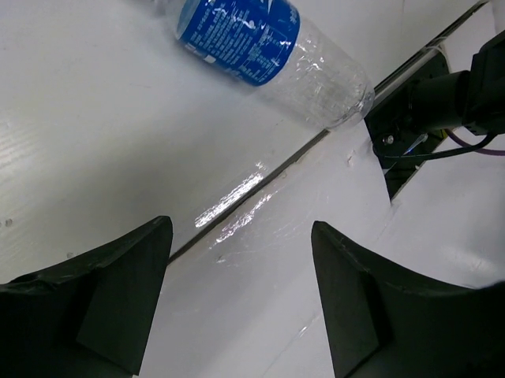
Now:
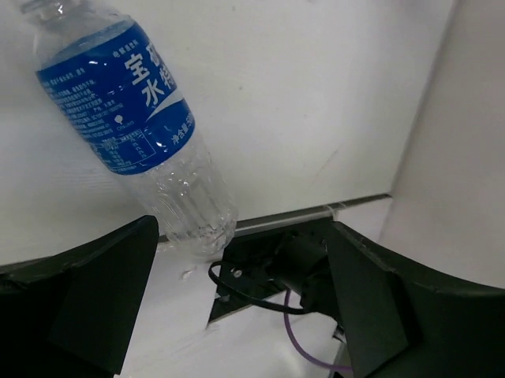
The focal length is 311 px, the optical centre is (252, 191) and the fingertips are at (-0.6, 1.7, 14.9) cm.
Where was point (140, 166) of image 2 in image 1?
[281, 58]
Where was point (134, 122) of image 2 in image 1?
[262, 20]
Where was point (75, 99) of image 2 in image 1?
[218, 30]
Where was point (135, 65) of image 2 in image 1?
out of view
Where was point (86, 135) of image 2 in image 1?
[235, 58]
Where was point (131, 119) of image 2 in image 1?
[259, 18]
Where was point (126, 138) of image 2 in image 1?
[263, 39]
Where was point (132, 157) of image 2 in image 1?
[274, 52]
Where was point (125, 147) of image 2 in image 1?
[266, 46]
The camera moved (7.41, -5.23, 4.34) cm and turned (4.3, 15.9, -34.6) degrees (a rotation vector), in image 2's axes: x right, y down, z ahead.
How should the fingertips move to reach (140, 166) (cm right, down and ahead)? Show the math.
Same point in image 1: (281, 58)
Lens distortion: small
Without the rotation = (281, 58) rotated by (-4.3, -15.9, 34.6) degrees = (261, 99)
Shift in x = 261 - 140 = 121 px
Pixels from centre = 261 - 252 = 9 px
Depth = (focal length * move right - pixels from centre * move ahead) / shift = (311 * 7.41 - 9 * 4.34) / 121 = (2304.51 - 39.06) / 121 = 2265.45 / 121 = 18.7 cm
Right of the camera = (x - centre x) * depth / focal length = (140 - 252) * 18.7 / 311 = -6.7 cm
Down from the camera = (y - centre y) * depth / focal length = (166 - 191) * 18.7 / 311 = -1.5 cm
Offset = (right, down, depth) - fingertips = (-6.7, -1.5, 18.7) - (-0.6, 1.7, 14.9) = (-6.1, -3.2, 3.8) cm
Would the fingertips close on that exact spot? no
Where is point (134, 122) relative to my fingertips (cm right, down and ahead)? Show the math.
Same point in image 1: (262, 20)
Lens distortion: small
Without the rotation = (262, 20) rotated by (-4.3, -15.9, 34.6) degrees = (266, 59)
Shift in x = 266 - 134 = 132 px
Pixels from centre = 266 - 252 = 14 px
Depth = (focal length * move right - pixels from centre * move ahead) / shift = (311 * 7.41 - 14 * 4.34) / 132 = (2304.51 - 60.76) / 132 = 2243.75 / 132 = 17.0 cm
Right of the camera = (x - centre x) * depth / focal length = (134 - 252) * 17.0 / 311 = -6.5 cm
Down from the camera = (y - centre y) * depth / focal length = (122 - 191) * 17.0 / 311 = -3.8 cm
Offset = (right, down, depth) - fingertips = (-6.5, -3.8, 17.0) - (-0.6, 1.7, 14.9) = (-5.9, -5.5, 2.1) cm
Would the fingertips close on that exact spot? no
